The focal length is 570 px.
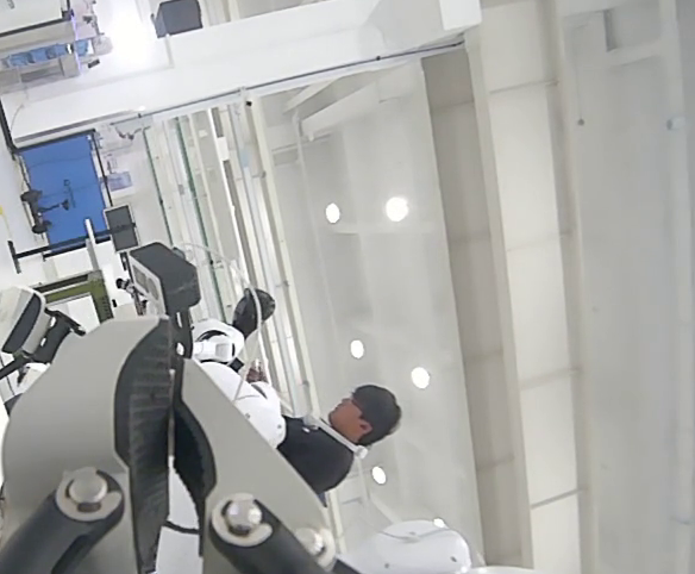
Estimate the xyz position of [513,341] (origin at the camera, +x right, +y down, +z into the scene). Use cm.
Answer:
(100.9, 34.9, 392.5)

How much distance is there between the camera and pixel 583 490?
4055mm

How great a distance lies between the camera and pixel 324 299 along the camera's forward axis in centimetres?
600.7

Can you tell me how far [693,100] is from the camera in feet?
9.86

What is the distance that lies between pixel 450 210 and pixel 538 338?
107.0 centimetres

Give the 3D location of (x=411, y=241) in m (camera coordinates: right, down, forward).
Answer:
(0.470, -0.344, 4.791)

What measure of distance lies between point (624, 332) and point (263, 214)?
11.305 feet

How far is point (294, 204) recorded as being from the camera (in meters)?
5.93

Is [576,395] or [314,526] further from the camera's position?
[576,395]

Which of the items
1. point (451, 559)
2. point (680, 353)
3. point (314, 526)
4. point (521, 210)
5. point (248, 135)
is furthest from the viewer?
point (248, 135)

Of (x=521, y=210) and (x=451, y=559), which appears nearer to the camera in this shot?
(x=451, y=559)

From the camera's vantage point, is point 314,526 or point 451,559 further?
point 451,559

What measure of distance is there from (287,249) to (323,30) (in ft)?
7.83

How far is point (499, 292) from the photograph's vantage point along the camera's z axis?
398.4 cm

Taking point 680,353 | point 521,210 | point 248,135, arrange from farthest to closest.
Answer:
point 248,135 > point 521,210 > point 680,353

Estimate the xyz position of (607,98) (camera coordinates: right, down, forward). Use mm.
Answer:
(1280, -938, 3432)

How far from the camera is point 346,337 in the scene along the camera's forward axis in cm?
583.8

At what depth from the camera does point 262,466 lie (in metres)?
0.10

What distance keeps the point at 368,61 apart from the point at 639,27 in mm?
1471

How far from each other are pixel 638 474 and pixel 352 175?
3050mm

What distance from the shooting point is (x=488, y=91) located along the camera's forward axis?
370.7cm

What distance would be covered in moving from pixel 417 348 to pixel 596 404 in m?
1.49

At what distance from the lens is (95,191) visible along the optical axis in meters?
5.31
